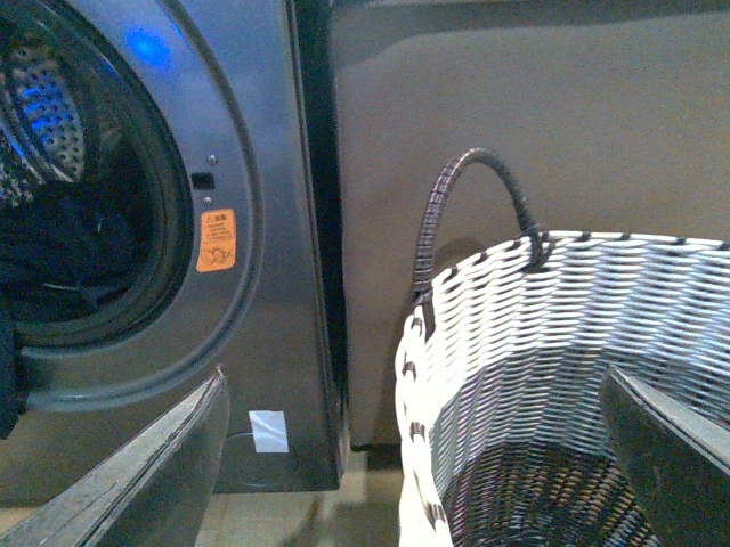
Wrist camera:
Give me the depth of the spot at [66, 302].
Approx. 49.0 centimetres.

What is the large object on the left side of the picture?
It is a front-loading washing machine or dryer with its round door.

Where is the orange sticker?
The orange sticker is on the rim of the round machine door.

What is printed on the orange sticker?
Dark warning text and a drawing

